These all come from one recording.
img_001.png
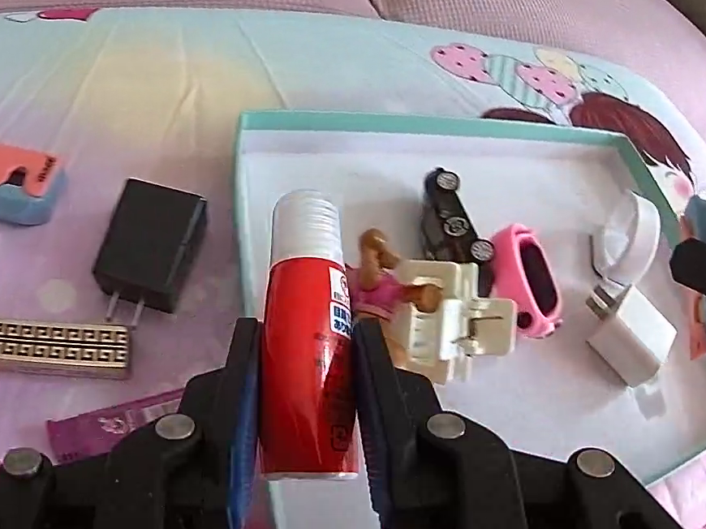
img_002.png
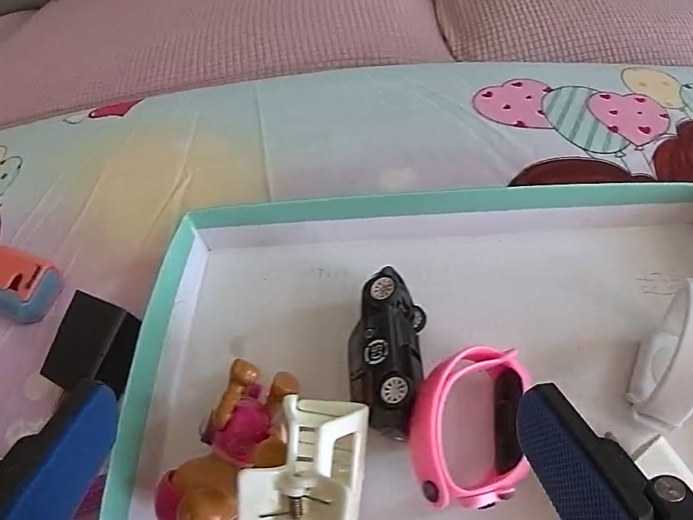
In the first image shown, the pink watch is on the right.
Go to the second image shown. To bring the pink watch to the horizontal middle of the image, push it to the left.
